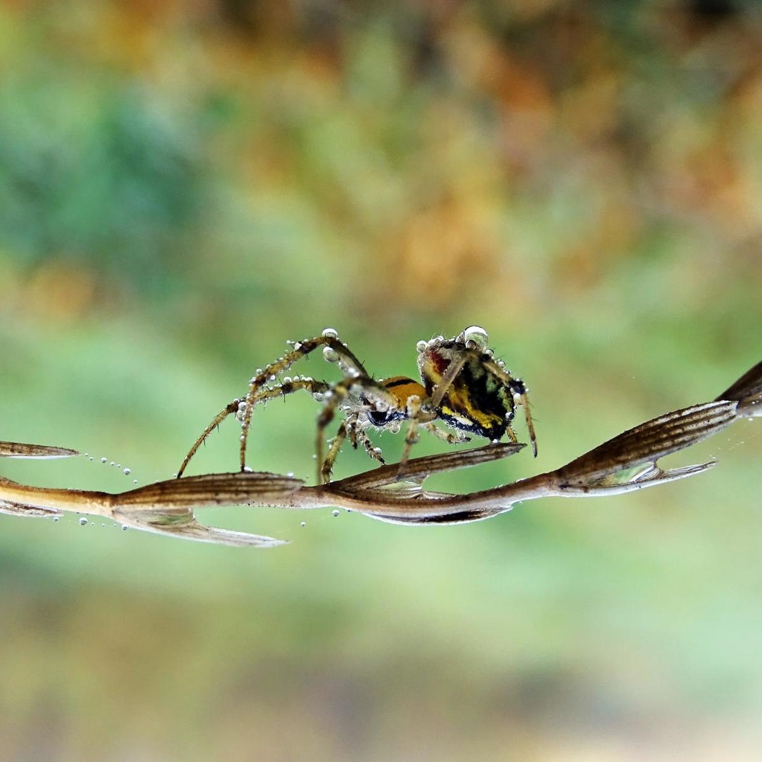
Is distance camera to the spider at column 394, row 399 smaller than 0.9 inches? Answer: No
